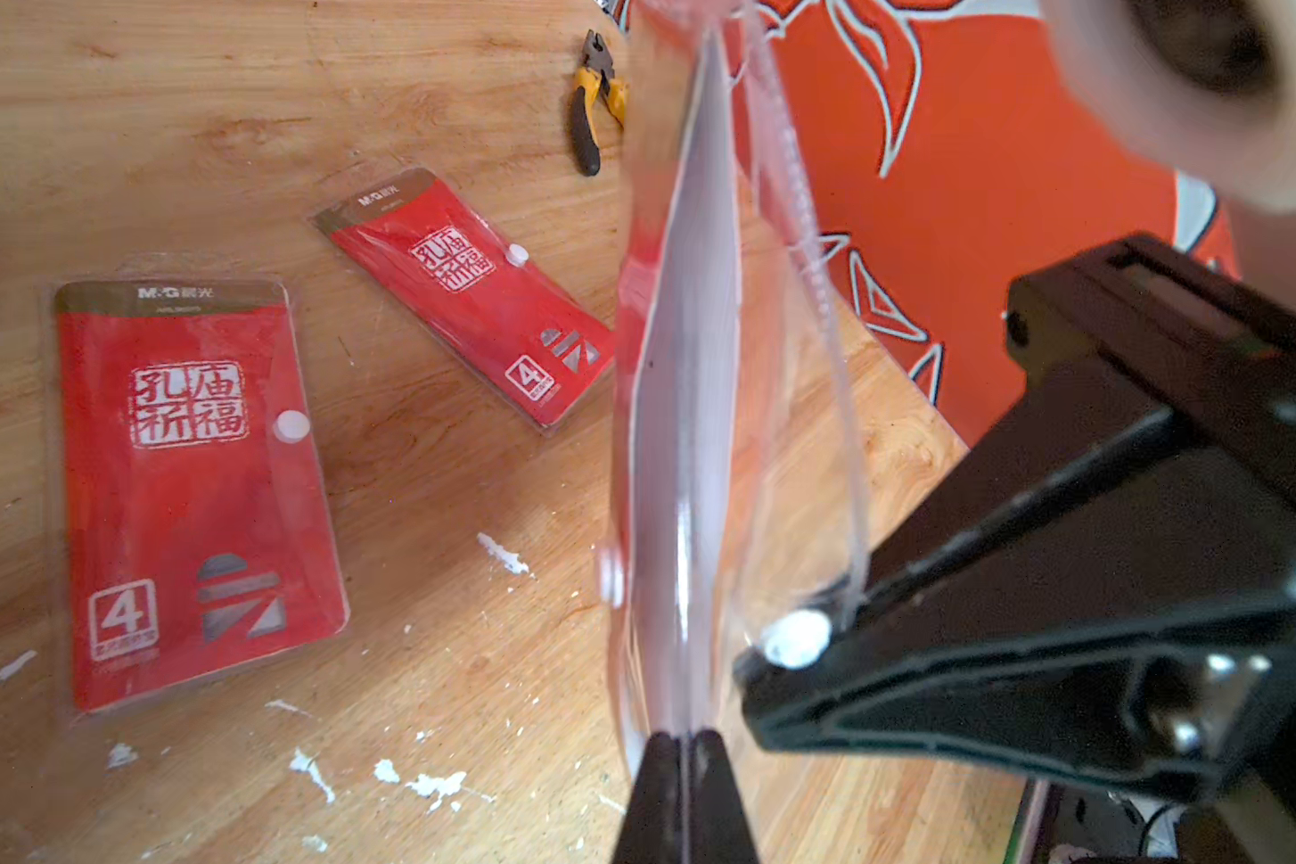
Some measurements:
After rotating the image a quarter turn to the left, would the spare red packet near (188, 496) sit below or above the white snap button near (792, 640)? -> Below
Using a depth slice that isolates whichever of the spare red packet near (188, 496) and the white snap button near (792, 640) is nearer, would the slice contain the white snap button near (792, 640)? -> Yes
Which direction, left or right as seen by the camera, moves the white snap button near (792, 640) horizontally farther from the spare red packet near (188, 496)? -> Right
